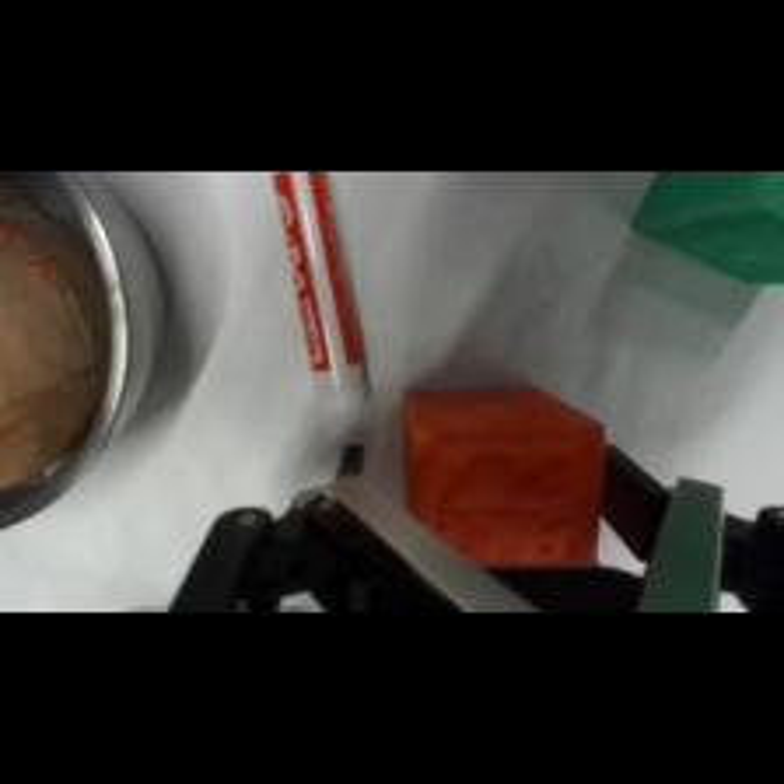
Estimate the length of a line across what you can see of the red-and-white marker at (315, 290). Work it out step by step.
True size ≈ 1.5 cm
Edge pixels: (299, 294), (344, 285)
Size in pixels = √((344 - 299)² + (294 - 285)²) = 46 px
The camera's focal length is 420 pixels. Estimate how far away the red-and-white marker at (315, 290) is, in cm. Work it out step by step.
Distance = focal length × true size / size in pixels = 420 × 1.5 / 46 = 13.7 cm
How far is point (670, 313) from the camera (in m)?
0.165
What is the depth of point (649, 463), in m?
0.179
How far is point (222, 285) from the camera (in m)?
0.157
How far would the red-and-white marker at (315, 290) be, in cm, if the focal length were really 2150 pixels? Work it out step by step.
Distance = focal length × true size / size in pixels = 2150 × 1.5 / 46 = 70.1 cm
